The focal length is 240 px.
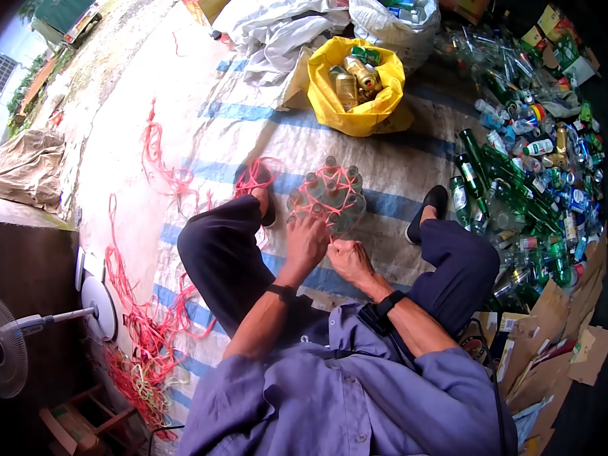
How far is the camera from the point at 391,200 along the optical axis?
0.803 metres

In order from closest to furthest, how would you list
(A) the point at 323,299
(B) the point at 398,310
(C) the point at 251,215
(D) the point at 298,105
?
1. (B) the point at 398,310
2. (C) the point at 251,215
3. (A) the point at 323,299
4. (D) the point at 298,105

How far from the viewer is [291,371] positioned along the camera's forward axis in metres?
0.277

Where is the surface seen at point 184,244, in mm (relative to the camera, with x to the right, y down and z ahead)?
(-233, 33, 416)

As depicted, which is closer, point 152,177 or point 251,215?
point 251,215

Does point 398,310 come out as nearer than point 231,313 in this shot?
Yes

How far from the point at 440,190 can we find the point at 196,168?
1.007 meters

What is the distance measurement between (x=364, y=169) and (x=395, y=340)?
614 mm

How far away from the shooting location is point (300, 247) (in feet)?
1.657

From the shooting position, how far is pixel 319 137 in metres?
0.873

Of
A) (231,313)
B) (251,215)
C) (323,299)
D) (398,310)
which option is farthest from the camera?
(323,299)

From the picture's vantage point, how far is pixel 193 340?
0.852m

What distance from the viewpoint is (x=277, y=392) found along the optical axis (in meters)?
0.222

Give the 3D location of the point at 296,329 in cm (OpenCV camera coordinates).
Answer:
(-1.5, 20.4, 44.3)

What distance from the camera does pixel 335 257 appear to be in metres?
0.481

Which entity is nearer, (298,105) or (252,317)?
(252,317)

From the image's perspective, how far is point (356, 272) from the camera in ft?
1.468

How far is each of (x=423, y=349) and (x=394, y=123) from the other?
775mm

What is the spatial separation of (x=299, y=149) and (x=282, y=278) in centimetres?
57.0

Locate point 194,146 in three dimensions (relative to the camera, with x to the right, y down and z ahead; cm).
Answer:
(-49.2, -36.9, 93.2)

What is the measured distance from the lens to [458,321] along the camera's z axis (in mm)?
348

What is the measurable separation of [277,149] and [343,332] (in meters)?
0.714

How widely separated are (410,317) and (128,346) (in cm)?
135.5
